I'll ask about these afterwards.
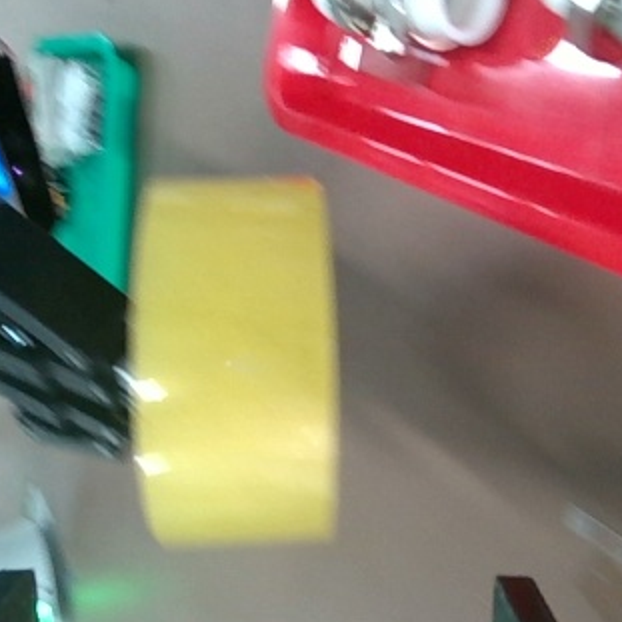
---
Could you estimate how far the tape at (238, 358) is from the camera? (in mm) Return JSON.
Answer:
{"answer_mm": 204}
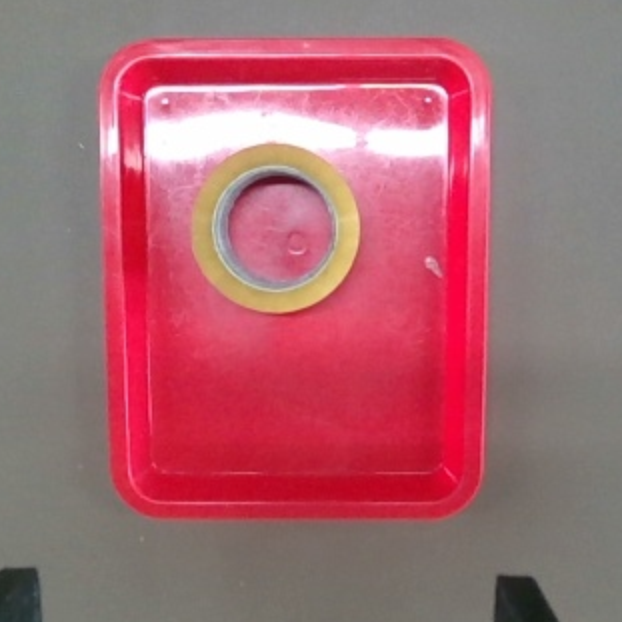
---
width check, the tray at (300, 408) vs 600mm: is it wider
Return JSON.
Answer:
{"answer": false}
